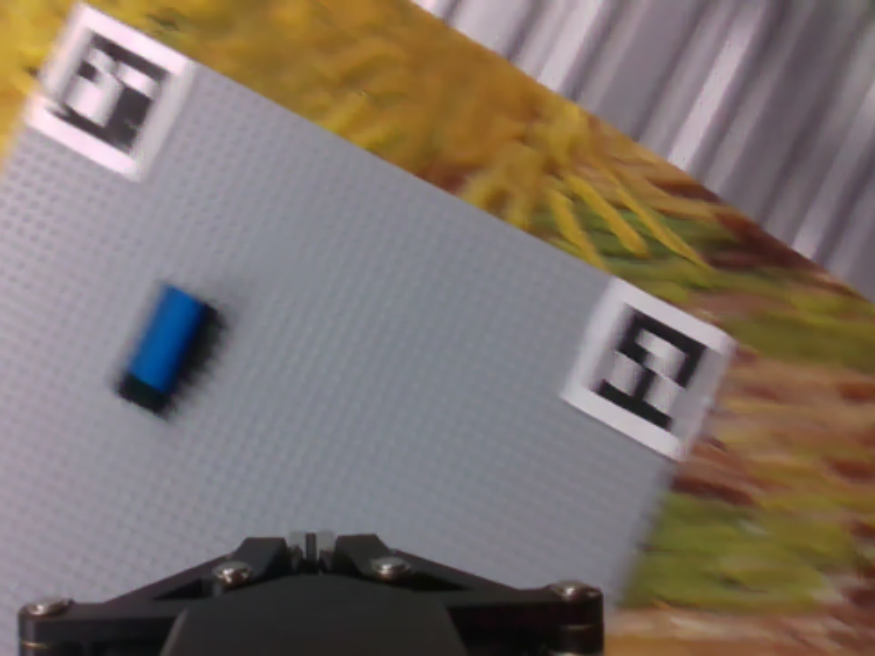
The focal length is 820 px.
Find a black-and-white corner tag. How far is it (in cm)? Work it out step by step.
Pixel: (655, 354)
Edges: (583, 338), (712, 402)
Apparent size = √((712 - 583)² + (402 - 338)²) = 144 px
True size ≈ 7.6 cm
Distance from the camera = focal length × true size / apparent size = 820 × 7.6 / 144 = 43.3 cm
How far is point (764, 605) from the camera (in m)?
0.433
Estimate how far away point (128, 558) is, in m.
0.430
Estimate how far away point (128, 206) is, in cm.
43.8
